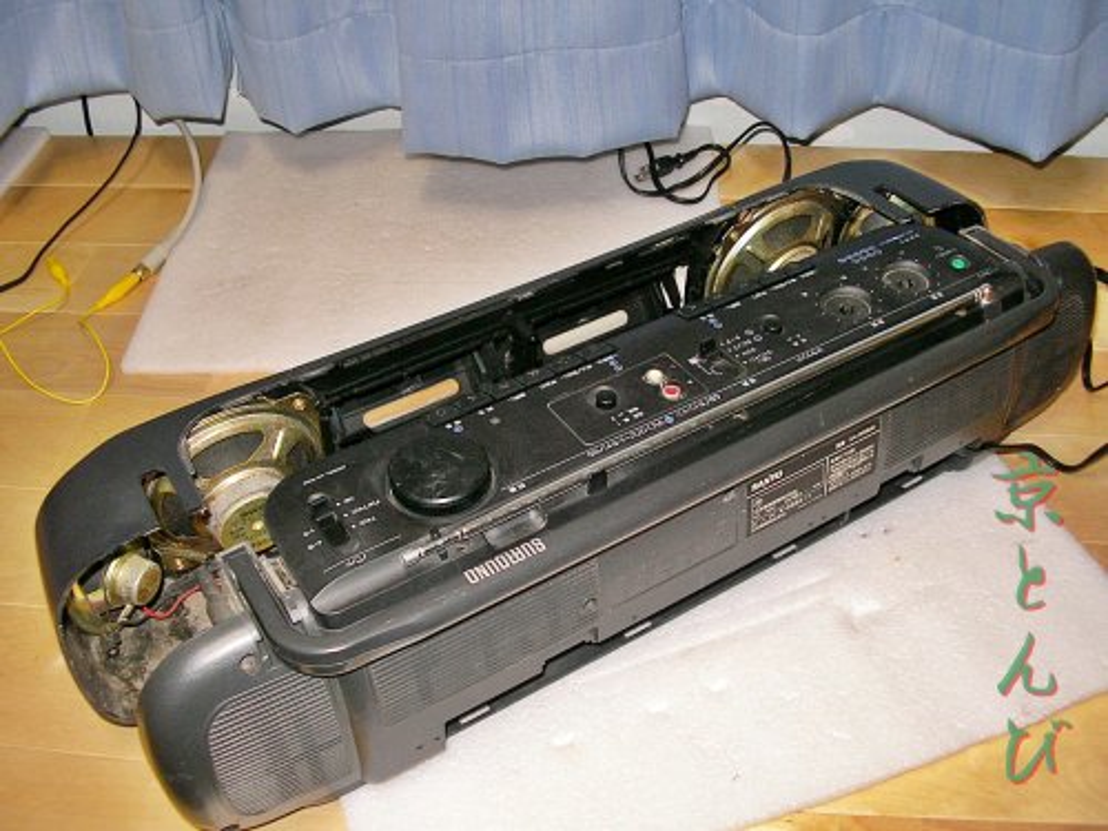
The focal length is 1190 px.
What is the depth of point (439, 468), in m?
0.592
